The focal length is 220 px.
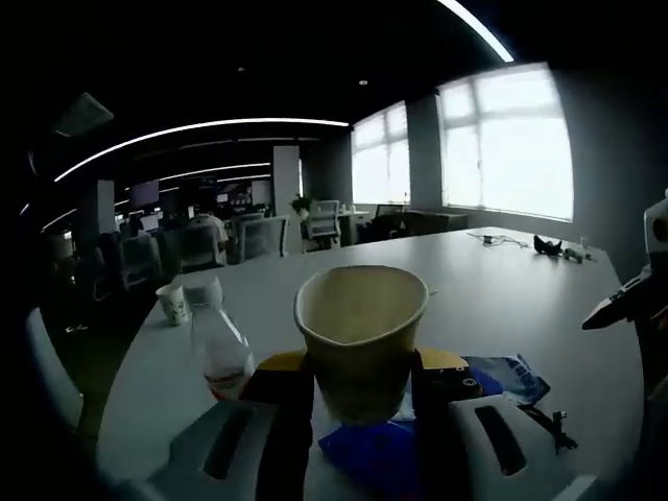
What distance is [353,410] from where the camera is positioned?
97 millimetres

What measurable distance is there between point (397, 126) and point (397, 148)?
1.333ft

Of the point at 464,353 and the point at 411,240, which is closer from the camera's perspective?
the point at 464,353

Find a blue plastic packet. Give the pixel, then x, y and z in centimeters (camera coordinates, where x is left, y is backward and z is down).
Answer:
[498, 376], at (-19.1, -21.7, 15.8)

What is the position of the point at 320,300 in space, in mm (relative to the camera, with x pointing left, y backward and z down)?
(20, -123, 24)

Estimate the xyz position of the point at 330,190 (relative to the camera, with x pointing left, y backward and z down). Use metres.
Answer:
(0.618, -5.305, -1.662)

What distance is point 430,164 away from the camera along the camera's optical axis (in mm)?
2776

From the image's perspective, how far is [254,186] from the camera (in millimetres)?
5171

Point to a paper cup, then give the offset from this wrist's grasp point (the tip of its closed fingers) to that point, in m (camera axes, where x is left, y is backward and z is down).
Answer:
(362, 333), offset (-0.007, -0.013, -0.001)

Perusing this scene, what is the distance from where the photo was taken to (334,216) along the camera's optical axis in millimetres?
3332

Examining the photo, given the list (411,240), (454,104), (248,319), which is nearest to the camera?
(248,319)

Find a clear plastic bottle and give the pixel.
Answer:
(216, 339)

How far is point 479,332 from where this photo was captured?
340 mm

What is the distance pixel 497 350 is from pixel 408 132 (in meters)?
3.47

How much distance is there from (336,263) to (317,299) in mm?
685

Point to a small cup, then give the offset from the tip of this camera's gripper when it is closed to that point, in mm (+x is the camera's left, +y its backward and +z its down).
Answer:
(175, 305), offset (388, -230, 54)

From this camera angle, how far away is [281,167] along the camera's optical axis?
16.741 feet

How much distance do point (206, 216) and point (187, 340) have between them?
79.18 inches

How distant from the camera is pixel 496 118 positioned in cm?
178.2

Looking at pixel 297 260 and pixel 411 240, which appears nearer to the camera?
pixel 297 260

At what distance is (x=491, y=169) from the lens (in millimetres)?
2048

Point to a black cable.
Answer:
(545,427)
